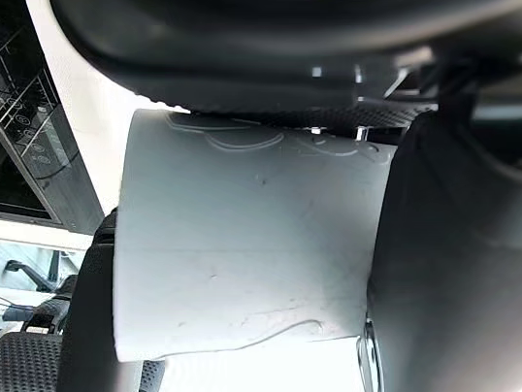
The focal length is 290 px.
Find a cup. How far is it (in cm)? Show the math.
Position in the image: (240, 245)
Edge pixels: (116, 231), (370, 267)
Span in pixels = √((370 - 116)² + (267 - 231)²) = 257 px
Physical span ≈ 5.2 cm
Distance from the camera = focal length × physical span / span in pixels = 290 × 5.2 / 257 = 5.9 cm
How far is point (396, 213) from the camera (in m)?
0.055
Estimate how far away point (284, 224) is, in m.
0.061
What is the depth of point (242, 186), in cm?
6.2
